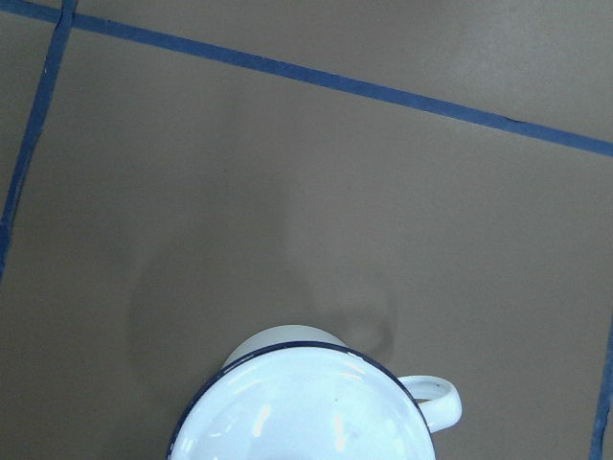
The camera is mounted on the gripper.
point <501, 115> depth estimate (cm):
30.1
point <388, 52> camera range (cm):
29.8
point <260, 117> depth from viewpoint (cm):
28.7
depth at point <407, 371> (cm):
28.4
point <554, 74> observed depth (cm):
30.7
